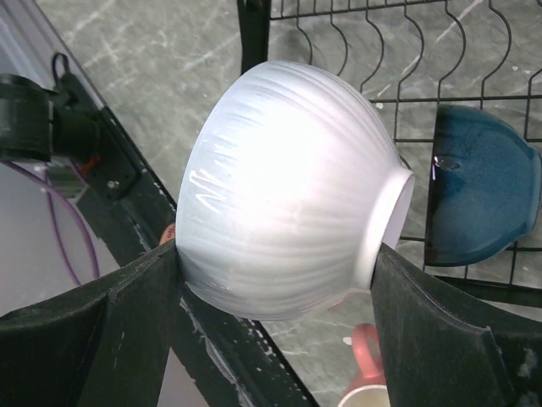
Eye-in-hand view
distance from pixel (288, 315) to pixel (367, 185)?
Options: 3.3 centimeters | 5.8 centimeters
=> 5.8 centimeters
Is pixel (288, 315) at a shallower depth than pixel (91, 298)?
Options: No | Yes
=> No
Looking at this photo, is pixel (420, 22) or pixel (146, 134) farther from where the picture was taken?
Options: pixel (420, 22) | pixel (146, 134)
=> pixel (146, 134)
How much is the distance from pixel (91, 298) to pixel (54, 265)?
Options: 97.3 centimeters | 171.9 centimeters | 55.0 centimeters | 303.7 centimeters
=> 55.0 centimeters
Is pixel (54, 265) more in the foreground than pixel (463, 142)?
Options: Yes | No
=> No
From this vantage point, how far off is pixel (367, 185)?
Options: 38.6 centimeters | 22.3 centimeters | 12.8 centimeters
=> 12.8 centimeters
